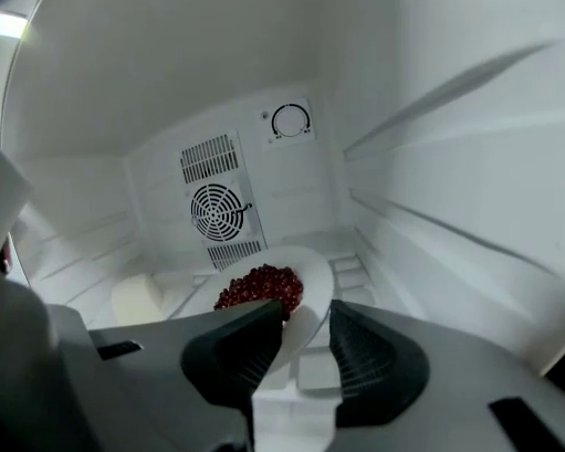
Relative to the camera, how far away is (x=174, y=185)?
234 millimetres

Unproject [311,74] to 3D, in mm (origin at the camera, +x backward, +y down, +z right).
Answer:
(-148, -174, 27)

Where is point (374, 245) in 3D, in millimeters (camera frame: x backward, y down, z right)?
(-123, 17, 74)

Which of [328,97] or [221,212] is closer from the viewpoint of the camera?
[328,97]

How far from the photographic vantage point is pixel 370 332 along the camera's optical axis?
6.4 centimetres

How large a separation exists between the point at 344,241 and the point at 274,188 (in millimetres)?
116

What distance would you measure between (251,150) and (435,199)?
203 millimetres

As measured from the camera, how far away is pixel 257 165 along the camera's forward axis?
206 millimetres

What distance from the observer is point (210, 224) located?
23.8 centimetres

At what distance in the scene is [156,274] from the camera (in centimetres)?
28.7

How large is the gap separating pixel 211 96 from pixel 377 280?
0.275 meters

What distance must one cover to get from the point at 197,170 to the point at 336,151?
190mm

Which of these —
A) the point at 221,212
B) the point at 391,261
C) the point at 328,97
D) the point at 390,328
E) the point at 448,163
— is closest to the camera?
the point at 448,163

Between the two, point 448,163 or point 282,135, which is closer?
point 448,163

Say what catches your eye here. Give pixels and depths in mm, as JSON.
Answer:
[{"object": "round fan grille", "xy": [219, 211], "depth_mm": 226}]

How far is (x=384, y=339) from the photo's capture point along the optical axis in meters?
0.056

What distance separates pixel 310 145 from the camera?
0.613ft

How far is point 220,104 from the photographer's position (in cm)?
18.1
